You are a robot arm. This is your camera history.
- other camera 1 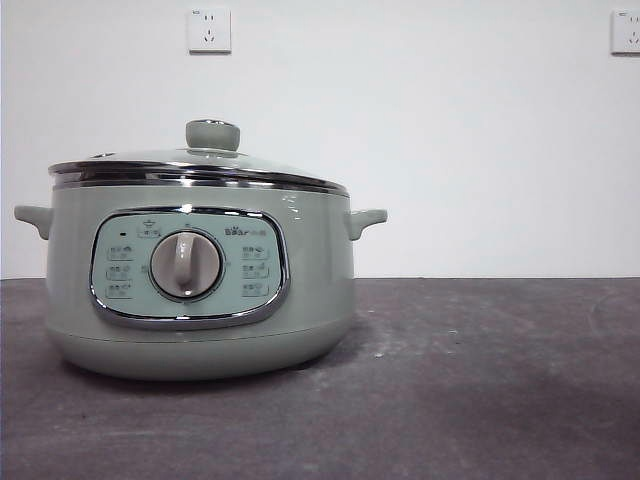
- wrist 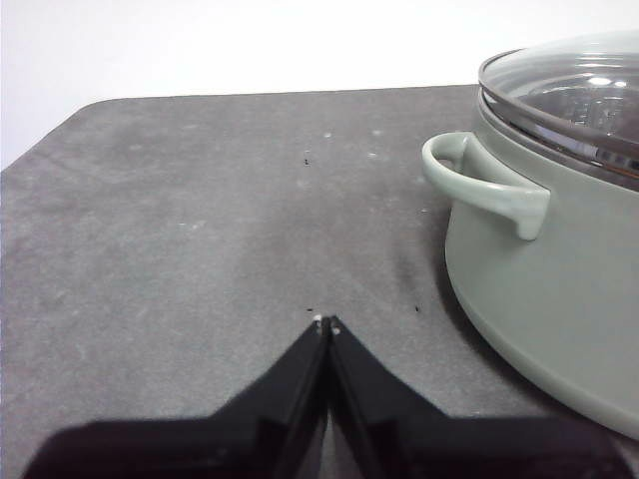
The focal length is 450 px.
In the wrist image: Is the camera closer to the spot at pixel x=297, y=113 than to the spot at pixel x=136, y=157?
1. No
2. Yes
1. No
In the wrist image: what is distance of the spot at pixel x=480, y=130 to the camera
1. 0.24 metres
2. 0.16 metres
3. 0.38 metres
1. 0.24 metres
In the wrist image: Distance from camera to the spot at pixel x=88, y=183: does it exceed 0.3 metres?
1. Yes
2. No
1. Yes
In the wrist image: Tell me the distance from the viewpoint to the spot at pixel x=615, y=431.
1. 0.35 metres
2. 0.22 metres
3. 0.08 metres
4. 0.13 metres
2. 0.22 metres
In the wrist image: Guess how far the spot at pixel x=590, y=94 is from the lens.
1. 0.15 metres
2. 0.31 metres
2. 0.31 metres
